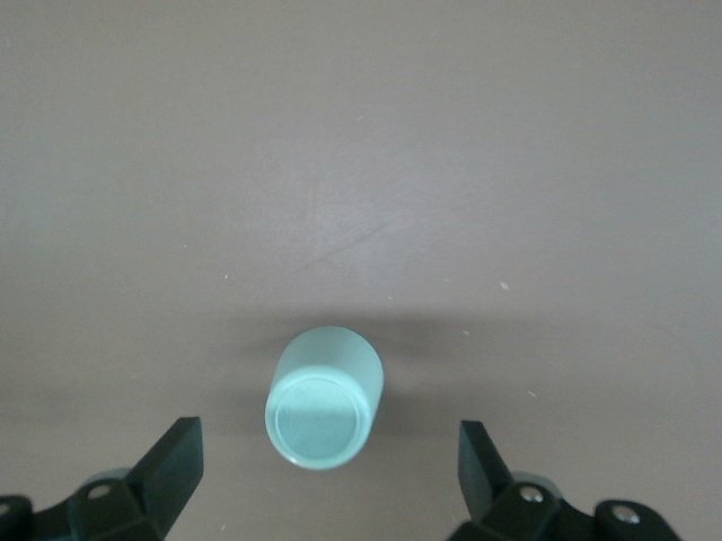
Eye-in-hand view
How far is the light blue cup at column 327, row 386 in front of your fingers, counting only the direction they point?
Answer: Looks like 2.5 inches.
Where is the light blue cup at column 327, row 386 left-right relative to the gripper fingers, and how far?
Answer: Something like 0.3 inches to the left.
